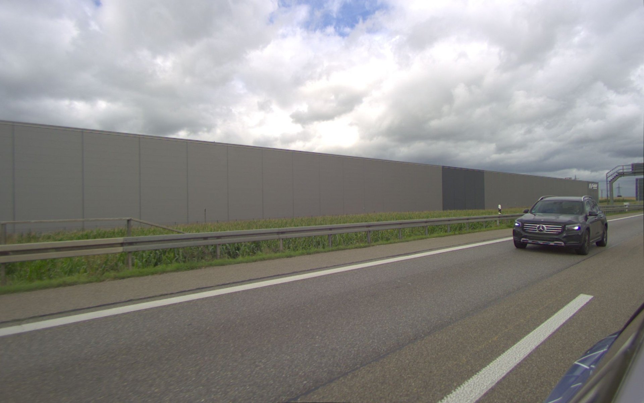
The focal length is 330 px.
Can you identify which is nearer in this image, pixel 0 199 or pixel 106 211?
pixel 0 199

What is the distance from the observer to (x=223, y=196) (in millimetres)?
61359

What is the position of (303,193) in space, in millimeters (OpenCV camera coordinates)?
(-3160, -795, 72874)

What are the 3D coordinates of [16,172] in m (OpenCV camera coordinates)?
(-39.61, -3.16, 43.75)

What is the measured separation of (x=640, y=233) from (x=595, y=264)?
36.7ft

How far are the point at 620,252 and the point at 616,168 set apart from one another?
171ft

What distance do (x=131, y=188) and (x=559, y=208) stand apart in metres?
55.2

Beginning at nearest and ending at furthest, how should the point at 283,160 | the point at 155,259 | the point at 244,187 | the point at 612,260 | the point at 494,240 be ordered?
the point at 612,260 → the point at 494,240 → the point at 155,259 → the point at 244,187 → the point at 283,160

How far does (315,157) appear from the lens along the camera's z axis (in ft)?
247

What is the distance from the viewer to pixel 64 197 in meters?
46.9

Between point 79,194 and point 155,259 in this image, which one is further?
point 79,194

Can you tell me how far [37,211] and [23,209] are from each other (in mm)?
1427

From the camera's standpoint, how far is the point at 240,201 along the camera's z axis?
208 ft

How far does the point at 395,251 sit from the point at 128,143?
53791mm

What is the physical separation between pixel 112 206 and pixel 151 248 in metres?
51.0

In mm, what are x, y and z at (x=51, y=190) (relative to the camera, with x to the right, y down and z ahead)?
(-36766, -956, 45992)

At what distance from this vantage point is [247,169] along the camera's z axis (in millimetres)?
64523

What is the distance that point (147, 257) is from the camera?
13.4 meters

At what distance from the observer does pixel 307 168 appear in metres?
73.9

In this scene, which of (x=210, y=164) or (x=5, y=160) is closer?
(x=5, y=160)

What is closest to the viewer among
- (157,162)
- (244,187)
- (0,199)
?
(0,199)

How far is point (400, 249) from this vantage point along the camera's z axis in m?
10.2

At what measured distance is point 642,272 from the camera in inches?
272
